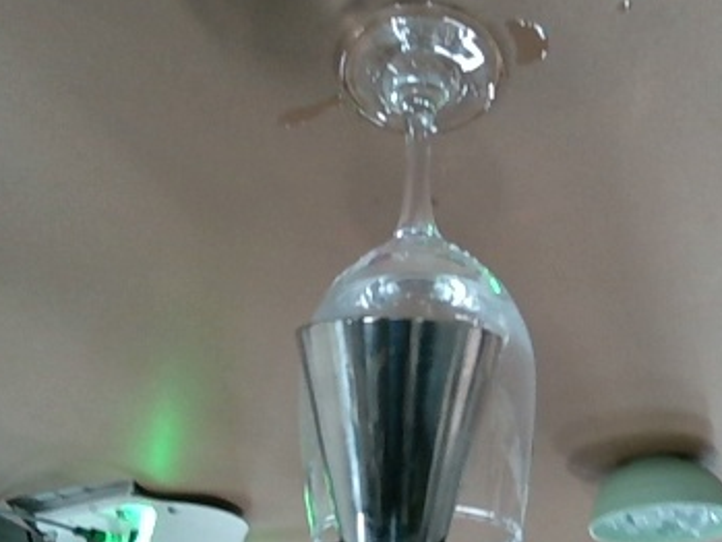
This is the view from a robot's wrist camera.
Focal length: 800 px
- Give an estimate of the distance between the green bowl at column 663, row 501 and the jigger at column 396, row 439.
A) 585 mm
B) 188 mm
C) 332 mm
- A) 585 mm
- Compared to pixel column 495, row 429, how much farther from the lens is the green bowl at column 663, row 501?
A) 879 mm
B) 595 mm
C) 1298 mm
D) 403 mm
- D) 403 mm
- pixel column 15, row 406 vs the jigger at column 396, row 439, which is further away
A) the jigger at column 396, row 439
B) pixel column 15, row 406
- B) pixel column 15, row 406
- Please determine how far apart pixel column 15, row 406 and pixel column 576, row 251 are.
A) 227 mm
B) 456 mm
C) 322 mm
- B) 456 mm
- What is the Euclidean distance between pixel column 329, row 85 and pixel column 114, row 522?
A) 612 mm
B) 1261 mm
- A) 612 mm
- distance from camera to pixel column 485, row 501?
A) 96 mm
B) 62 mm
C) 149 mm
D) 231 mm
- D) 231 mm
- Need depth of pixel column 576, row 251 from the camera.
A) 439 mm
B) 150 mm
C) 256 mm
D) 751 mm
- A) 439 mm
